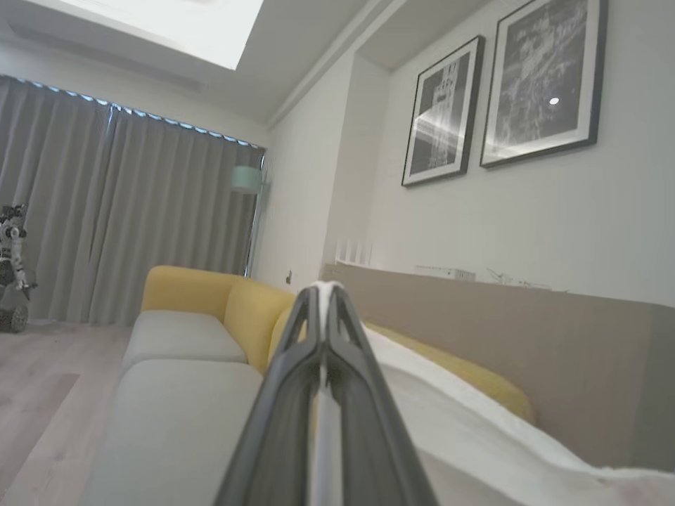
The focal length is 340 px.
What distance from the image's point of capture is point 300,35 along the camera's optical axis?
2369mm

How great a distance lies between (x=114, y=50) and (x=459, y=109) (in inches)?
116.71

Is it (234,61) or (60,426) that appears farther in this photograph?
(234,61)

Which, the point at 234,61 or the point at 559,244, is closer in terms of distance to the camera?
the point at 559,244

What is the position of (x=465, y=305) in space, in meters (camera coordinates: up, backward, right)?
(-0.161, -1.062, 0.389)

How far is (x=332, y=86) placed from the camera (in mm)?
2325

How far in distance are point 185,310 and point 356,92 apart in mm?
1995

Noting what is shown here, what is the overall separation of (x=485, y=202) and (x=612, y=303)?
2.427 feet

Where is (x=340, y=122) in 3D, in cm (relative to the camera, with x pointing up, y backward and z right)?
(78.7, -211.1, 1.8)

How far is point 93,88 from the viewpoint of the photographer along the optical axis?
3080 millimetres

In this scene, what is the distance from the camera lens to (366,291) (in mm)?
1553

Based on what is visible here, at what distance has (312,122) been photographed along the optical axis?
2574 millimetres

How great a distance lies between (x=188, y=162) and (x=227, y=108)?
0.719 metres

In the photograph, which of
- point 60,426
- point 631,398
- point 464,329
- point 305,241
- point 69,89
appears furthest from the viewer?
point 69,89

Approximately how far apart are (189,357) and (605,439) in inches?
58.58

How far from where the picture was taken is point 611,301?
2.373 feet

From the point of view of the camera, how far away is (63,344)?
2.362 meters

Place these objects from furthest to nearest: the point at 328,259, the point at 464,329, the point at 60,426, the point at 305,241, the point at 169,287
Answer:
1. the point at 169,287
2. the point at 305,241
3. the point at 328,259
4. the point at 60,426
5. the point at 464,329

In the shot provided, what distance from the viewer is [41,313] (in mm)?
2874

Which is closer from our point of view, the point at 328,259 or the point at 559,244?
the point at 559,244

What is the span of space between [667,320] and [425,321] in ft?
2.074

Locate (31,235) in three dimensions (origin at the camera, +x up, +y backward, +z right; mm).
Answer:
(165, -2851, -2711)

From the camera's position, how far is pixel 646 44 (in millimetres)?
980
